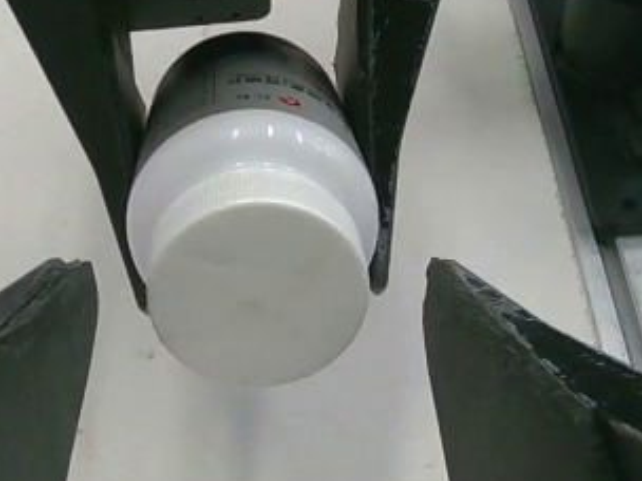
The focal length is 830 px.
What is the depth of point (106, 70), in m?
0.172
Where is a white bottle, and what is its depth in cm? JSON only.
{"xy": [250, 209], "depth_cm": 13.6}
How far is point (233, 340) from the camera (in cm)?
14.6
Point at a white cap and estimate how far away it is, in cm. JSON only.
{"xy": [260, 287], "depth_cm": 14.1}
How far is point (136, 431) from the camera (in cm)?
33.9
